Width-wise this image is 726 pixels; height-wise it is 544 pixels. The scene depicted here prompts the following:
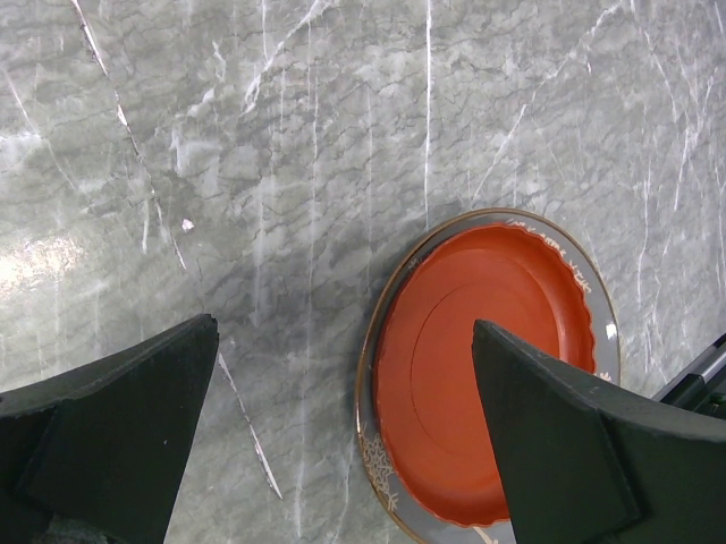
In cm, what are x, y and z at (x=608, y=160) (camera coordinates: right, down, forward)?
(20.1, -9.3, 35.8)

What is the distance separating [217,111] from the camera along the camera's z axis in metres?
0.22

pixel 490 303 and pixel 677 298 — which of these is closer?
pixel 490 303

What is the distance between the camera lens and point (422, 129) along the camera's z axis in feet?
0.91

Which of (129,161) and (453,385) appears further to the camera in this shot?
(453,385)

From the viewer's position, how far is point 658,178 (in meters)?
0.39

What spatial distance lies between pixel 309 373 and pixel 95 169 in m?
0.14

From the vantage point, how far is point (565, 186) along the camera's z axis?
13.13 inches

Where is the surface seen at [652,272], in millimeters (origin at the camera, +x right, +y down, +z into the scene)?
(253, -2, 382)

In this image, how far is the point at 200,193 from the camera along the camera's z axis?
0.710 feet

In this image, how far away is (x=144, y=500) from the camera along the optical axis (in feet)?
0.33

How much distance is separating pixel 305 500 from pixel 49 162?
205 millimetres

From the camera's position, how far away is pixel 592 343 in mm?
301

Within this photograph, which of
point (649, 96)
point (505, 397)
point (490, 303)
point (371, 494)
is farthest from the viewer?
point (649, 96)

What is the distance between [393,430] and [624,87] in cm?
34.3

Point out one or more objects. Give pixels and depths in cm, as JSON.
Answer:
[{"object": "gold-rimmed plate", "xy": [383, 482], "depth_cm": 23.2}]

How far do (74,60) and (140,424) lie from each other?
0.18m

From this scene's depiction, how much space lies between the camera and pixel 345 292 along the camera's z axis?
250 mm
